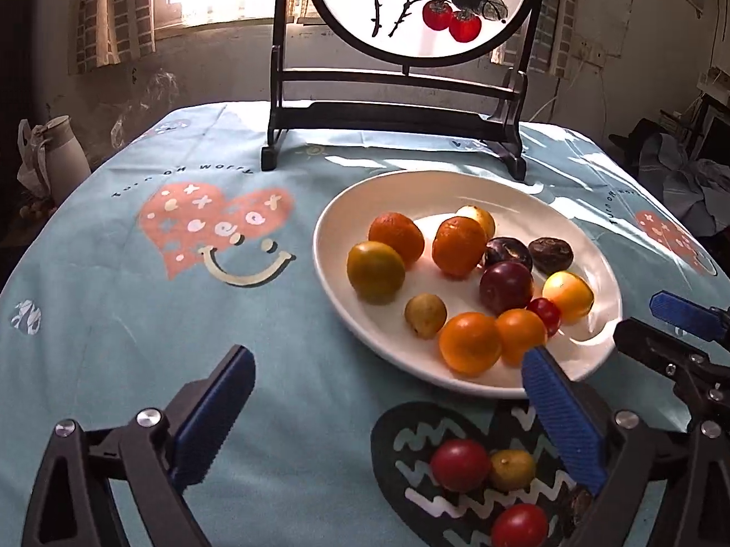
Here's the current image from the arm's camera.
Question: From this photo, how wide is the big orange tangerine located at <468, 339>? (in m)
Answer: Approx. 0.036 m.

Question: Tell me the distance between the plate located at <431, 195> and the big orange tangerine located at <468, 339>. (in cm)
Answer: Approx. 19.7 cm.

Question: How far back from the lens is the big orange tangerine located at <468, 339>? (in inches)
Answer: Approx. 7.2 in.

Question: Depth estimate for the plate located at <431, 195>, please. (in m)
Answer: Approx. 0.349 m.

